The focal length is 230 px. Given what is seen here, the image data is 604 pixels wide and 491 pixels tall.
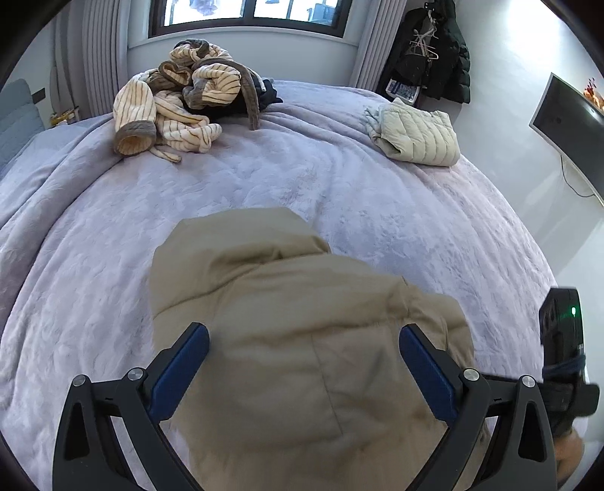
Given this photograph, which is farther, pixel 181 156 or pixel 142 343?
pixel 181 156

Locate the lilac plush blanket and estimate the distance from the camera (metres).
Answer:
[283,181], 0.402 metres

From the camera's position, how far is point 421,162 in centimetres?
53.7

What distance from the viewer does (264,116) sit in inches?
21.78

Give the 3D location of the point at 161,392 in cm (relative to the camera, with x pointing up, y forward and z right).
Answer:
(-4.7, 6.3, -5.0)

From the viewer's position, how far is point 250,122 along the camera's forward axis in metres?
0.503

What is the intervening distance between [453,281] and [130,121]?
2.354 ft

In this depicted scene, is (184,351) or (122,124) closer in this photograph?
(184,351)

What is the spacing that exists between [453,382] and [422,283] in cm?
27.6

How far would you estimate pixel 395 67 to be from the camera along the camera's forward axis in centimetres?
107.0

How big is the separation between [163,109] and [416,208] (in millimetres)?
627

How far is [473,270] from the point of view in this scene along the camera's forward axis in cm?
34.3

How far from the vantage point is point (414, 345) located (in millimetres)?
94

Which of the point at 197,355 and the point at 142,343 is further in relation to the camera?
the point at 142,343

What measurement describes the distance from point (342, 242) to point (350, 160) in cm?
24.6

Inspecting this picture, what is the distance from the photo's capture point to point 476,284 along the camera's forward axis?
324 mm

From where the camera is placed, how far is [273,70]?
1.138m

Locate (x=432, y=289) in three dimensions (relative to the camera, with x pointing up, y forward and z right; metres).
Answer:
(-0.045, 0.306, 0.189)
